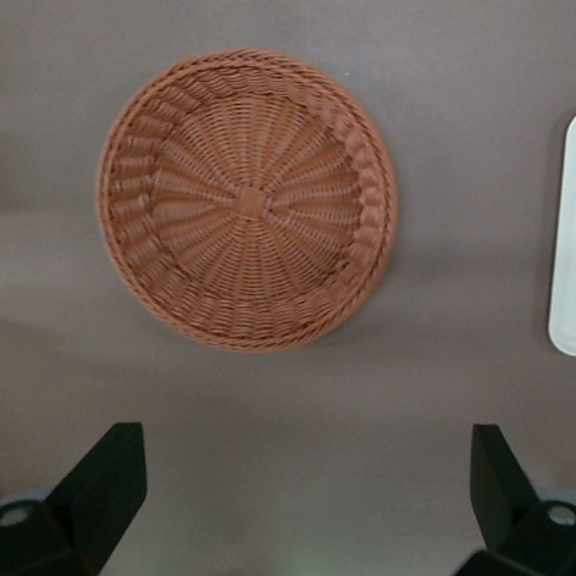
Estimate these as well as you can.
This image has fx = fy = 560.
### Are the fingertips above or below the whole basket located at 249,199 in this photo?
below

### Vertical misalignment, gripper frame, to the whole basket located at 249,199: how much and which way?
up by 3.8 centimeters

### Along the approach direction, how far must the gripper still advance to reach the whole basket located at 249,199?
~42.8 centimeters

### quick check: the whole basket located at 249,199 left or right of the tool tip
left

